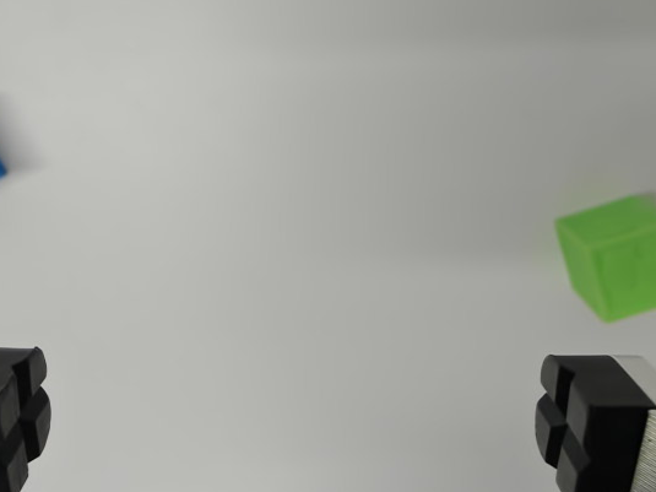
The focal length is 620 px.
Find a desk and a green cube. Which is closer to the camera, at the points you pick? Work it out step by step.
Desk: at (297, 130), depth ≈ 41.2 cm
Green cube: at (627, 257), depth ≈ 36.6 cm
Comparison: 36.6 < 41.2
Closer to the camera: green cube
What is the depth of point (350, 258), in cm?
43.6
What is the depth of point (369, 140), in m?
0.412
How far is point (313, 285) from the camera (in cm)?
44.3
